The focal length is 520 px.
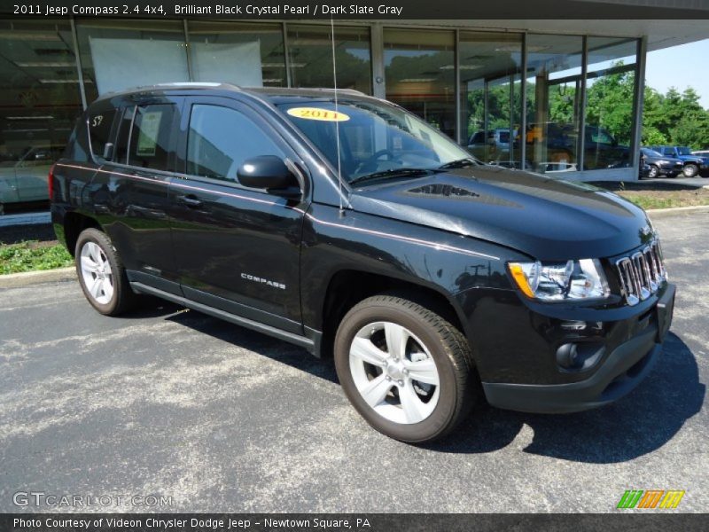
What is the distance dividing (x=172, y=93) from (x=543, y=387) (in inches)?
124

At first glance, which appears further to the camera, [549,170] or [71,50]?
[549,170]

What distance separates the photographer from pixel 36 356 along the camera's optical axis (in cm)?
394

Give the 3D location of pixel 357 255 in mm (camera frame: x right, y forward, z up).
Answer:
(16, 2639, 52)

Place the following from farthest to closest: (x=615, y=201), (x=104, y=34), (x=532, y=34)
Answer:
(x=532, y=34) → (x=104, y=34) → (x=615, y=201)

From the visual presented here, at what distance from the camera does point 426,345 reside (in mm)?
2467

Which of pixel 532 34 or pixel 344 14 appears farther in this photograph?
pixel 532 34

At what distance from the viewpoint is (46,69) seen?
988 centimetres

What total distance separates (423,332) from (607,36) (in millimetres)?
14163

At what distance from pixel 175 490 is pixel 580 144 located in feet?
47.1

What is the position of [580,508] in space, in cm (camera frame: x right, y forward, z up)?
(97, 222, -104)

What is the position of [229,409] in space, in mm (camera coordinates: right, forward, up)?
(-743, 3098, -854)

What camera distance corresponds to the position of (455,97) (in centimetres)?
1247

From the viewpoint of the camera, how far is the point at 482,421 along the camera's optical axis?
9.55 feet

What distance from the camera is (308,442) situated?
2.75 m

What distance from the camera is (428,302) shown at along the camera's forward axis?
8.32 ft

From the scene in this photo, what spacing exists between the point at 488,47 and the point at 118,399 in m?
12.2

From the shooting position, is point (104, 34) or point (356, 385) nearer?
point (356, 385)

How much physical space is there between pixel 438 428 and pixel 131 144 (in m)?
3.15

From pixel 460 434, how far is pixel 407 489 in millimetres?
550

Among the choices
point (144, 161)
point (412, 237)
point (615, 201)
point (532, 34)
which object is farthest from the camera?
point (532, 34)

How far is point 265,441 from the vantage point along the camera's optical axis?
109 inches

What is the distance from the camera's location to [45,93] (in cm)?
1021
